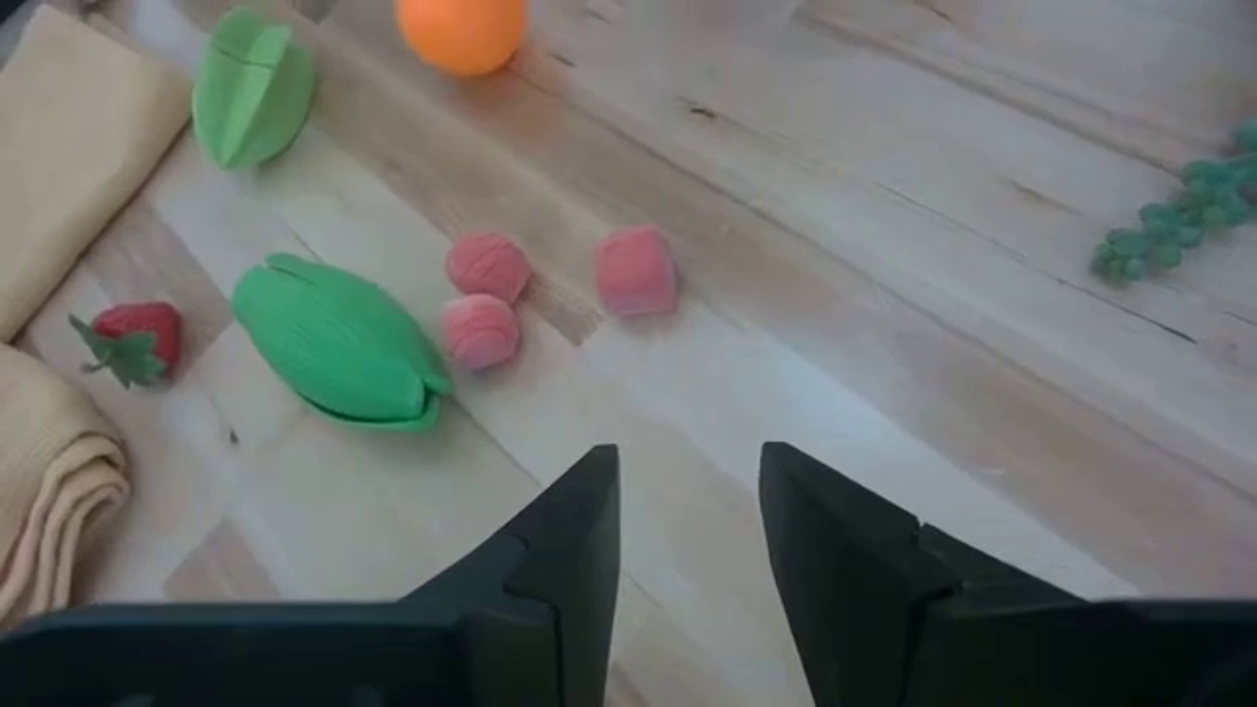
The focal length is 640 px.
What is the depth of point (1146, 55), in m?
0.205
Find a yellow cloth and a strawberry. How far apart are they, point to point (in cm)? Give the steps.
Yellow cloth: at (93, 99), depth ≈ 35.7 cm
Strawberry: at (132, 332), depth ≈ 26.9 cm
Difference across the image ≈ 16.3 cm
Depth difference = 35.7 - 26.9 = 8.8 cm
Distance = sqrt(difference across the image^2 + depth difference^2) = sqrt(16.3^2 + 8.8^2) = 18.5 cm
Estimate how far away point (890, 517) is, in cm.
7.6
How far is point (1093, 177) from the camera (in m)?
0.197
